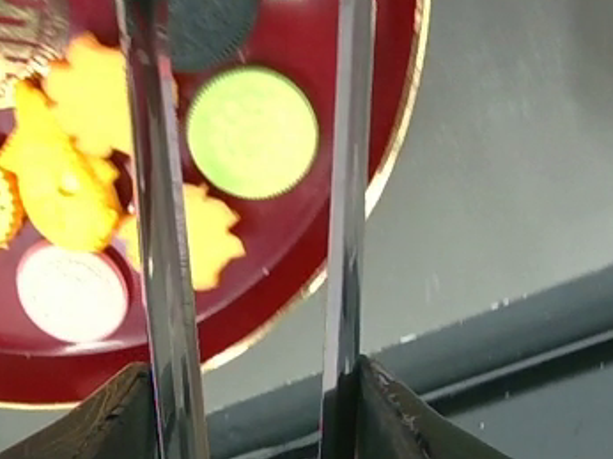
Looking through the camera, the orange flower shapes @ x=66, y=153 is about 23.6 cm away.
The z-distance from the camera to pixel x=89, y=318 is 26.8 cm.
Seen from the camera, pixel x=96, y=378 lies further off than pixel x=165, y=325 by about 13.0 cm.
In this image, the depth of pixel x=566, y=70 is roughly 23.5 cm.
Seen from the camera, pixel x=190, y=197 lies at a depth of 23.9 cm.
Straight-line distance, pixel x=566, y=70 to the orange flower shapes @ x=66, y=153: 16.8 cm.
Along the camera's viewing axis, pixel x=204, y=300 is 26.5 cm out.
